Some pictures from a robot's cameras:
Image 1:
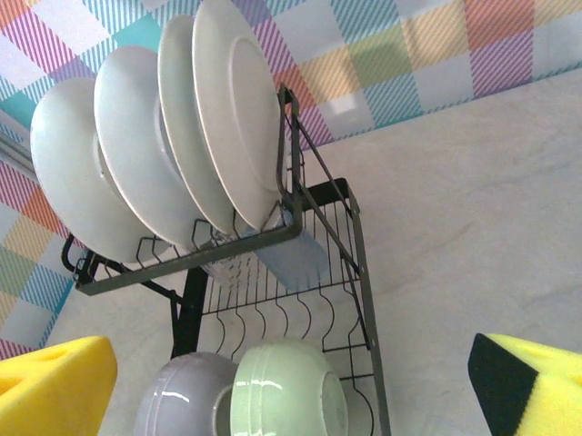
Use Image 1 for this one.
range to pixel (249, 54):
0.303 m.
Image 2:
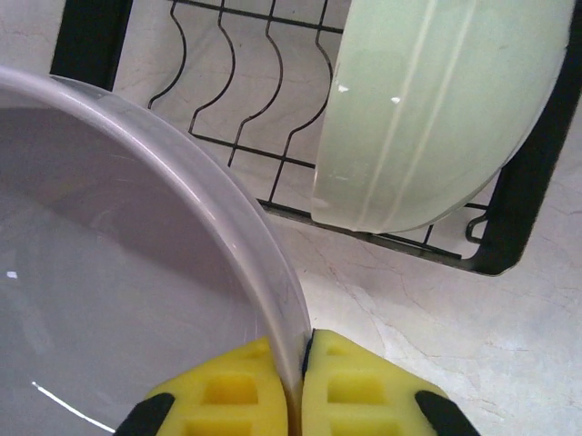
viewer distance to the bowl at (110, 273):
0.144 m.
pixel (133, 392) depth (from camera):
0.153 m.
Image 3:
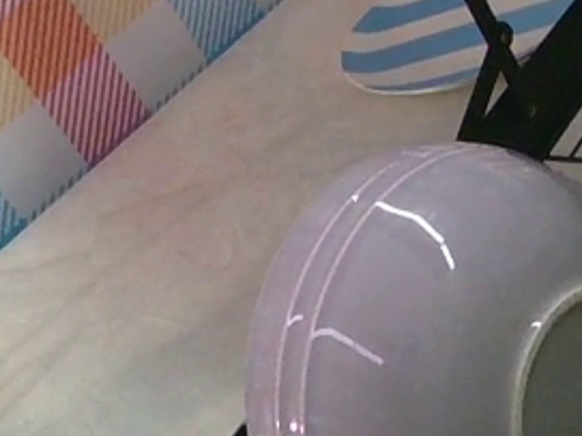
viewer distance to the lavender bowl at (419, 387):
0.241 m.
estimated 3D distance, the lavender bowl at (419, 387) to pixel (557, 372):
0.041 m.
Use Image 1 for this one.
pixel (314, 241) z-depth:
0.509 m.
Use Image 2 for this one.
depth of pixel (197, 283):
0.135 m.
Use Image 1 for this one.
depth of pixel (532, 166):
0.491 m.
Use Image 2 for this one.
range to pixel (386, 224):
0.142 m.
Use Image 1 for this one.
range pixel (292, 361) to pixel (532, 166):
0.424 m.
